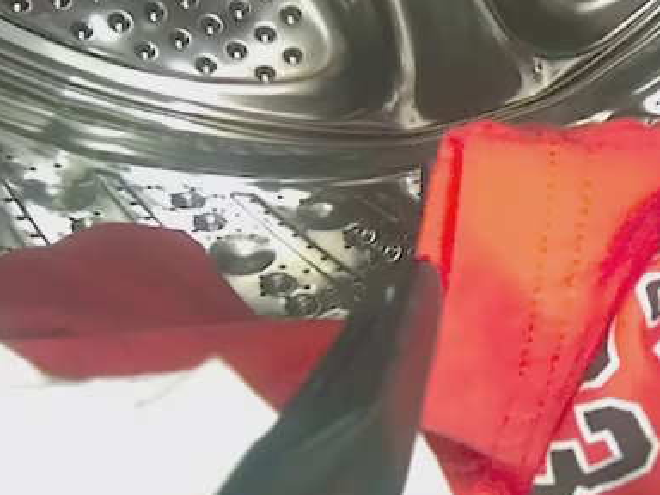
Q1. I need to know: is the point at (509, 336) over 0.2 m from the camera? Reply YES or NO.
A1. NO.

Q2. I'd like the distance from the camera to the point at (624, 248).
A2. About 0.110 m.

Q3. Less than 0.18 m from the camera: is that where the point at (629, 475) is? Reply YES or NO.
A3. YES.

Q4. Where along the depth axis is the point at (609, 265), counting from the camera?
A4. About 0.111 m.

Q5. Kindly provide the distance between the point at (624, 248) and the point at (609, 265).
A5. About 0.003 m.

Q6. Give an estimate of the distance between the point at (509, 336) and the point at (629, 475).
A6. About 0.029 m.

